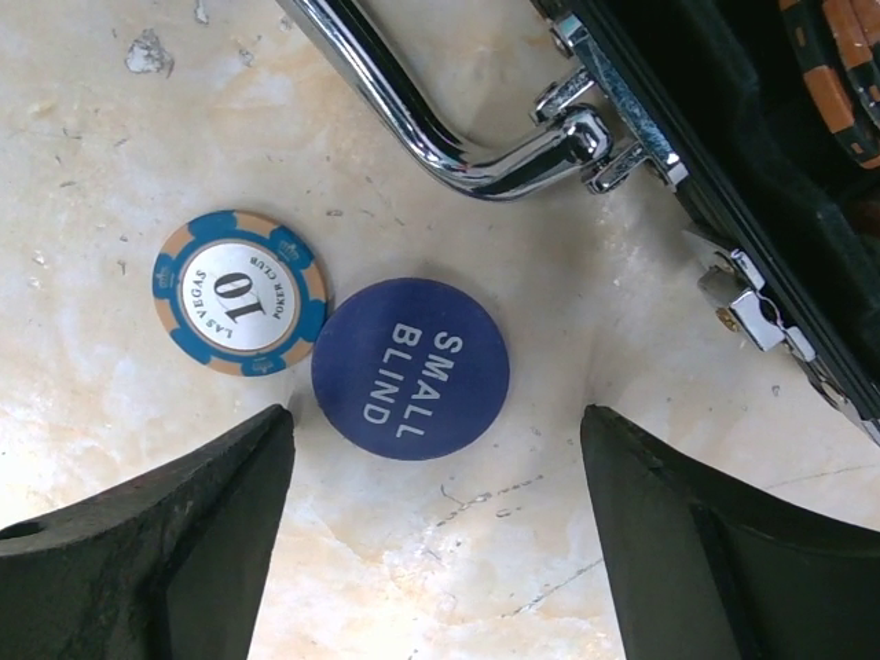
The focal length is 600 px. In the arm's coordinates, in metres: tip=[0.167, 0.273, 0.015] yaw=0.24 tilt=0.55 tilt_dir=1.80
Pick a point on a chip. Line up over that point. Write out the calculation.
Chip: at (239, 285)
Where the gripper would land: (441, 415)
Offset right in the image: about -0.046 m
Offset up in the image: about 0.034 m
Image right, in the arm's axes = (cos(yaw), sin(yaw)) = (cos(0.24), sin(0.24)) = (0.971, 0.238)
Image up, in the arm's axes = (-sin(yaw), cos(yaw)) = (-0.238, 0.971)
Move = offset right * image right + offset up * image up = -0.046 * (0.971, 0.238) + 0.034 * (-0.238, 0.971) = (-0.053, 0.022) m
Target = tip + move = (0.167, 0.273) + (-0.053, 0.022) = (0.114, 0.295) m
Distance to move = sqrt((-0.053)^2 + 0.022^2) = 0.057 m
Lined up before the move (within 0.02 m)? 0.057 >= 0.02, so no
